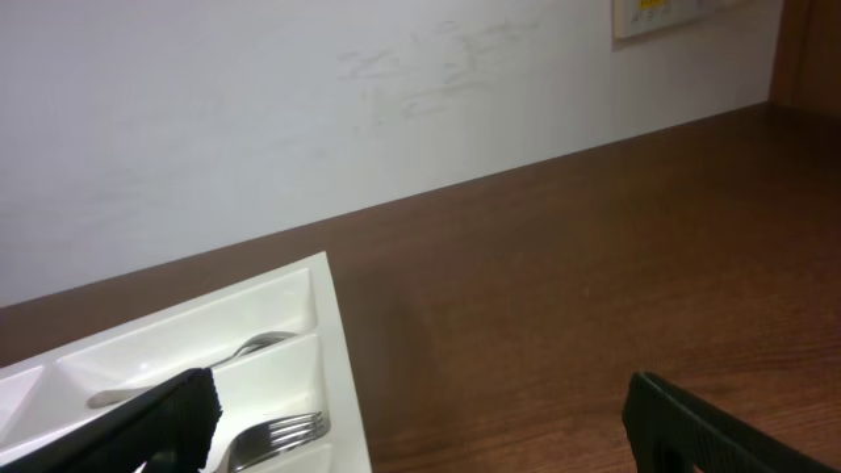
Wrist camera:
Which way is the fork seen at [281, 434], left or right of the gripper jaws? Left, as far as I can tell.
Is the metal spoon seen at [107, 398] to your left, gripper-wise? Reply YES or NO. YES
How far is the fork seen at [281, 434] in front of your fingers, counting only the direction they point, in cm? 13.7 cm.
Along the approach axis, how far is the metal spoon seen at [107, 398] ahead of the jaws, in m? Something like 0.209 m.
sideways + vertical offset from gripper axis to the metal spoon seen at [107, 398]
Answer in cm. It's 27.9 cm left and 22.0 cm down.
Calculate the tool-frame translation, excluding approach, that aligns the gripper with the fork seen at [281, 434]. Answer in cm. You'd move 9.4 cm left and 17.6 cm down.
